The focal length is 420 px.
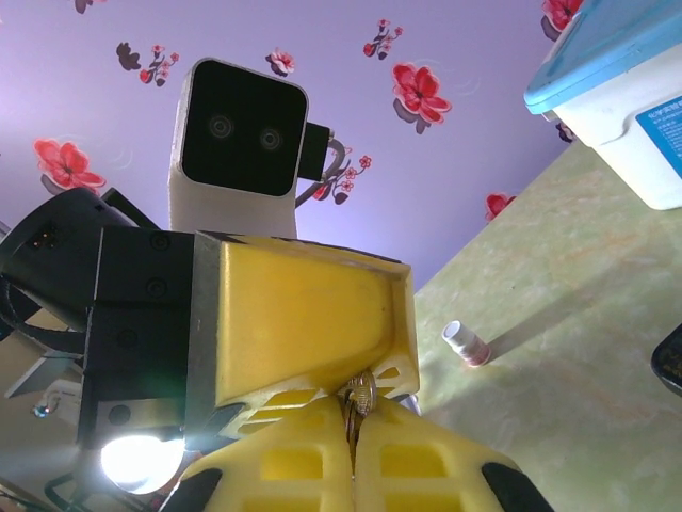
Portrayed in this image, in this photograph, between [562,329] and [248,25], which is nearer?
[562,329]

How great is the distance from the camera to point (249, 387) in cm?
7.8

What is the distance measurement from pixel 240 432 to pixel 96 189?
2.390ft

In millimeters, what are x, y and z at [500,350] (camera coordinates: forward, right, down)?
(447, 169, 101)

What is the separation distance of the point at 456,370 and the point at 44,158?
0.72 metres

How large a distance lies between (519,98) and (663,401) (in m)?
0.56

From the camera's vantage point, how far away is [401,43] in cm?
67.1

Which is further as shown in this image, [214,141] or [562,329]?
[562,329]

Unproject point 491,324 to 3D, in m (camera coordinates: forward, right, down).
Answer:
(0.489, 0.174, 0.080)

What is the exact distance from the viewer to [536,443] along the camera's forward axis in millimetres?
337

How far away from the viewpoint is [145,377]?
0.13 meters

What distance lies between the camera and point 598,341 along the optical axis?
36.0cm

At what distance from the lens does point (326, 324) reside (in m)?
0.08

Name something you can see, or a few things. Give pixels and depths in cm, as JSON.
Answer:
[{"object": "key", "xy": [362, 394], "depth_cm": 8.3}]

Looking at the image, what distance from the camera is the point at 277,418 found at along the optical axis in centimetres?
9.7

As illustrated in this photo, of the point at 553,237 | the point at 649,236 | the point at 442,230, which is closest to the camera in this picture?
the point at 649,236

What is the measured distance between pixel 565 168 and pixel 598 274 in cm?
25.9

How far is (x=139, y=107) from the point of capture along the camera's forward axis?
668mm
